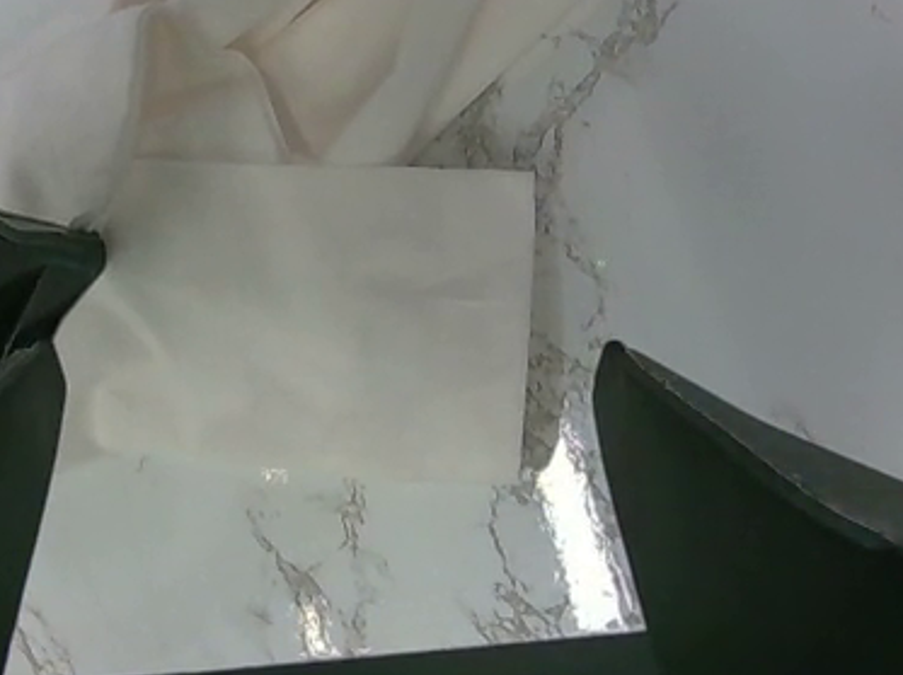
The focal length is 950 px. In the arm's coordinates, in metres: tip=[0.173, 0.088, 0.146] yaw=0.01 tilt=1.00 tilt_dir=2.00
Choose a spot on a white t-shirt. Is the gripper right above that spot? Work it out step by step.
White t-shirt: at (320, 296)
Where the gripper would land: (594, 315)
Gap right in the picture ≈ -0.079 m
Gap up in the picture ≈ 0.005 m
Picture right, in the arm's axes = (cos(yaw), sin(yaw)) = (cos(0.01), sin(0.01)) = (1.000, 0.010)
Picture up, in the arm's axes = (-sin(yaw), cos(yaw)) = (-0.010, 1.000)
Move = gap right × picture right + gap up × picture up = -0.079 × (1.000, 0.010) + 0.005 × (-0.010, 1.000) = (-0.079, 0.004) m
Goal = tip + move = (0.173, 0.088) + (-0.079, 0.004) = (0.094, 0.092) m
Distance to move = √((-0.079)² + 0.004²) = 0.079 m
Lined up (within 0.02 m)? 0.079 ≥ 0.02, so no
